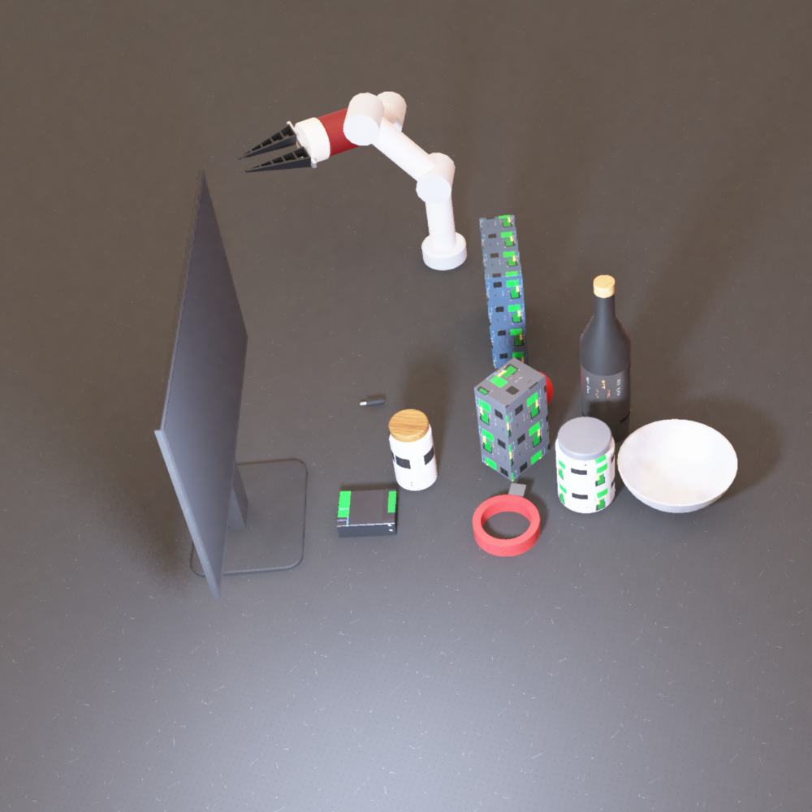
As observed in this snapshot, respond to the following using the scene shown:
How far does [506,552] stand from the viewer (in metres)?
1.961

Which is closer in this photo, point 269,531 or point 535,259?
point 269,531

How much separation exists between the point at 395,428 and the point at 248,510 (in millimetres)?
271

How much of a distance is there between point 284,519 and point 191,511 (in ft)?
1.301

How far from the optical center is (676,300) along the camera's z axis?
2.326 m

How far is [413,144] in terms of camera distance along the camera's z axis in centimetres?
231.7

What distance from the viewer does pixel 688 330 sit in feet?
7.443

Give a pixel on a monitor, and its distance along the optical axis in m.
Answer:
(213, 424), 1.842 m

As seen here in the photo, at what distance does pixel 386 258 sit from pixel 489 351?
333mm

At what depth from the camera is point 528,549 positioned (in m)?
1.971

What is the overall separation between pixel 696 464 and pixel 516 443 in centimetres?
27.8

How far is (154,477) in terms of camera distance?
2167mm

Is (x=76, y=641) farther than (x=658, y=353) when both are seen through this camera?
No

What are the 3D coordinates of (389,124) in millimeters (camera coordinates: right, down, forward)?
(-29, -483, 2293)

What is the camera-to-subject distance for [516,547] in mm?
1956

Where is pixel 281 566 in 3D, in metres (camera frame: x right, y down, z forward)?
(-0.186, 0.239, 1.991)

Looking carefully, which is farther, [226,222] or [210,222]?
[226,222]

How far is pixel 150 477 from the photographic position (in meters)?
2.168
